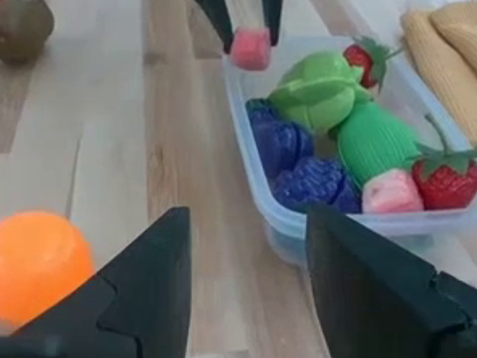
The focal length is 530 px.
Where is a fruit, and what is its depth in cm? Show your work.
Location: (250, 47)
Edges: (249, 28), (249, 70)
Span in pixels = 70 - 28 = 42 px
True span ~ 2.5 cm
Depth = focal length * true span / span in pixels = 530 * 2.5 / 42 = 31.5 cm
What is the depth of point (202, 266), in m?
0.273
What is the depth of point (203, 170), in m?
0.333
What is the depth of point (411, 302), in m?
0.065
